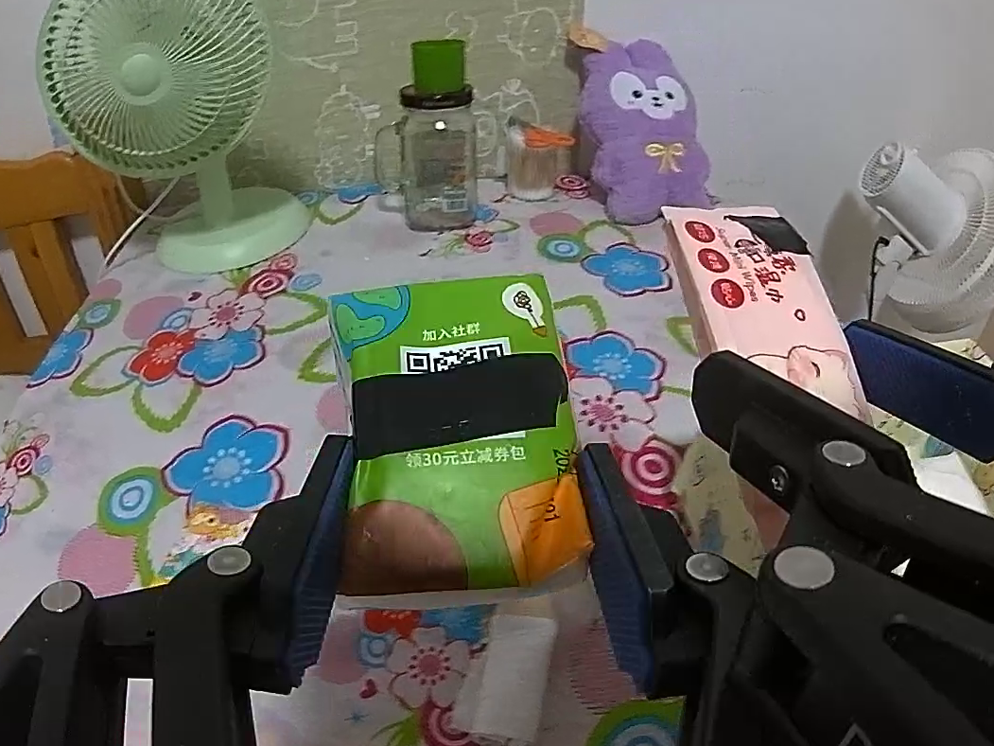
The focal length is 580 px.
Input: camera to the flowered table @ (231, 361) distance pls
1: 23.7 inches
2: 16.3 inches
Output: 2: 16.3 inches
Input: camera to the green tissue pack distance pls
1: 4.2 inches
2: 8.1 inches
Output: 1: 4.2 inches
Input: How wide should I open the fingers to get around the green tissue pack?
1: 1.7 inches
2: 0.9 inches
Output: 1: 1.7 inches
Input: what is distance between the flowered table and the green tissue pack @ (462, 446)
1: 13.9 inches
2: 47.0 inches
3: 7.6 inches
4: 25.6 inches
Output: 1: 13.9 inches
